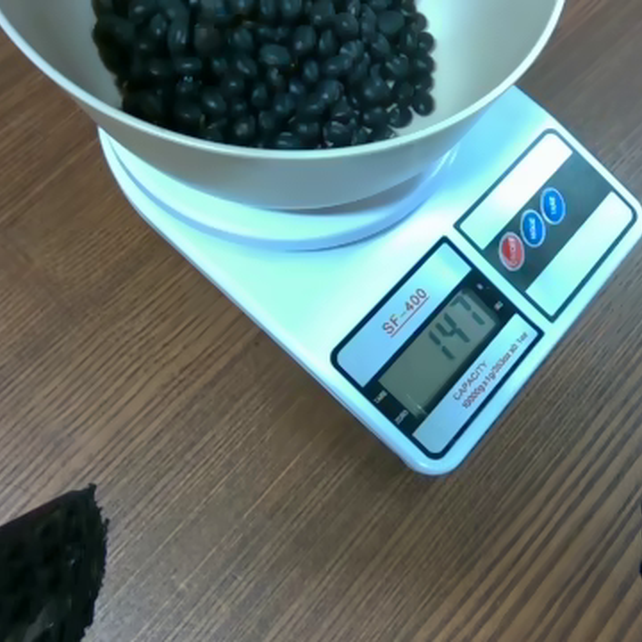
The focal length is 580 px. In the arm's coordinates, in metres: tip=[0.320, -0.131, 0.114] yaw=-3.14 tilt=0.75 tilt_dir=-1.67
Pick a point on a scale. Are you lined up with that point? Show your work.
Scale: at (403, 386)
Where the gripper would land if lowered straight down: (350, 507)
Offset right in the image ≈ 0.018 m
Offset up in the image ≈ 0.044 m
Image right, in the arm's axes = (cos(yaw), sin(yaw)) = (cos(-3.14), sin(-3.14)) = (-1.000, -0.002)
Image up, in the arm's axes = (-sin(yaw), cos(yaw)) = (0.002, -1.000)
Move = offset right × image right + offset up × image up = 0.018 × (-1.000, -0.002) + 0.044 × (0.002, -1.000) = (-0.018, -0.044) m
Goal = tip + move = (0.320, -0.131) + (-0.018, -0.044) = (0.302, -0.175) m
Distance to move = √((-0.018)² + (-0.044)²) = 0.048 m
Lined up (within 0.02 m)? 0.048 ≥ 0.02, so no
